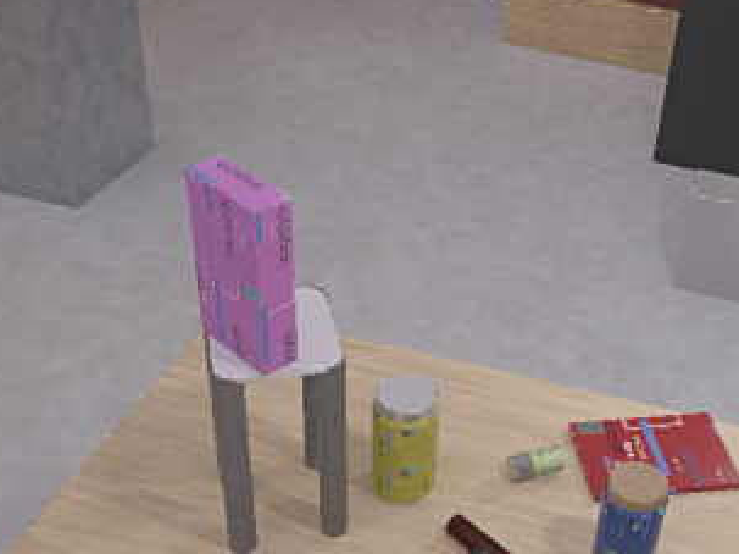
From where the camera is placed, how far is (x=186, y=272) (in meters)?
2.935

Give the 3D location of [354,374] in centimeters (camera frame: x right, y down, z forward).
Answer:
(-1.4, 12.7, 139.1)

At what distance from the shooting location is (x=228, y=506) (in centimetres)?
111.1

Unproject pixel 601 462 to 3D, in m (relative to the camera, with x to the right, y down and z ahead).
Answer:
(0.276, 0.223, 1.237)

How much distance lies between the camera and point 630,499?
102.2cm

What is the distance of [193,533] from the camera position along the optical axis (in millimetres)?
1173

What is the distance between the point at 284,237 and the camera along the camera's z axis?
0.953 metres

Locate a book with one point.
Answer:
(662,445)

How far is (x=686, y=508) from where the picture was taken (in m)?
1.184

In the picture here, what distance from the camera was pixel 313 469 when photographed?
4.095ft

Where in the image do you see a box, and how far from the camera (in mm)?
(245, 262), 960 mm

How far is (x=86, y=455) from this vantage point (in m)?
2.369
